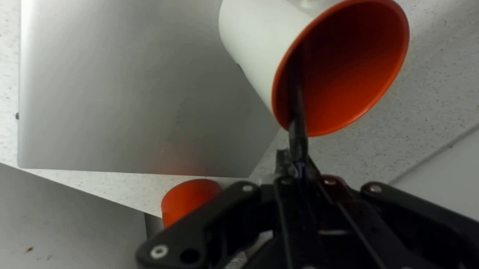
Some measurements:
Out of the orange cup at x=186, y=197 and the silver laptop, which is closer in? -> The closer one is the silver laptop.
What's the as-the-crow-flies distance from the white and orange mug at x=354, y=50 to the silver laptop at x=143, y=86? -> roughly 15.7 centimeters
